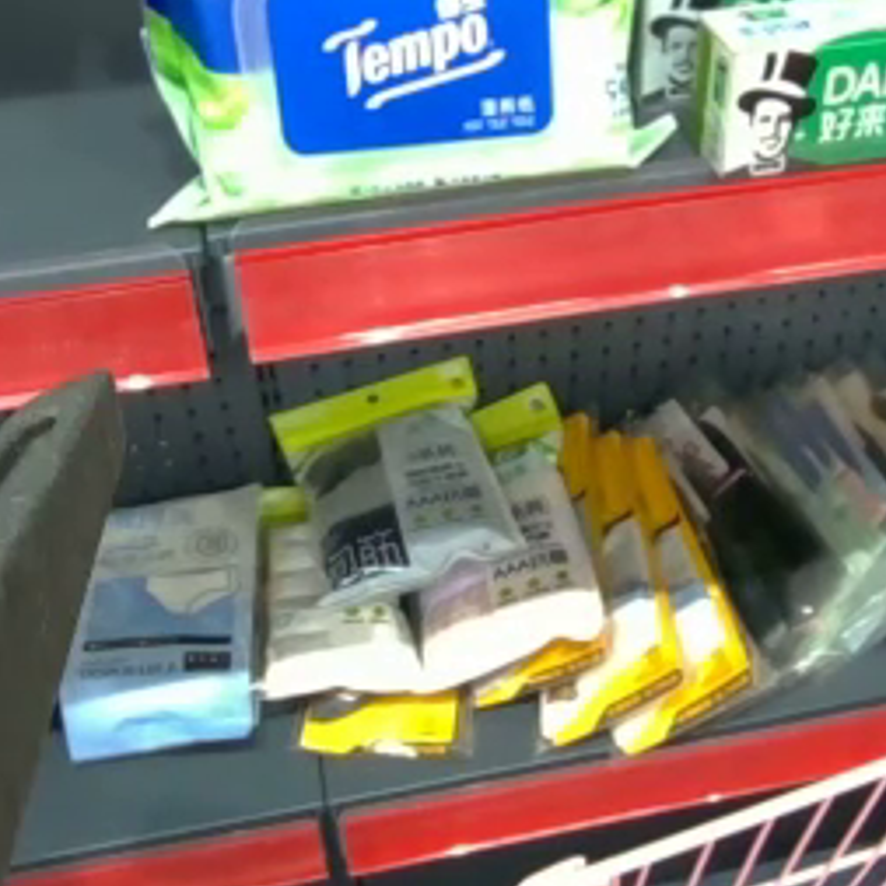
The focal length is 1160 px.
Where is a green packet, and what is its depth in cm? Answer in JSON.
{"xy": [842, 78], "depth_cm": 41.0}
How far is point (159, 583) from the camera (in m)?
0.79
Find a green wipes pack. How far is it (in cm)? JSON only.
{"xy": [383, 26], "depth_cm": 38.8}
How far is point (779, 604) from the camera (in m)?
0.77
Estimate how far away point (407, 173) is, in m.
0.41
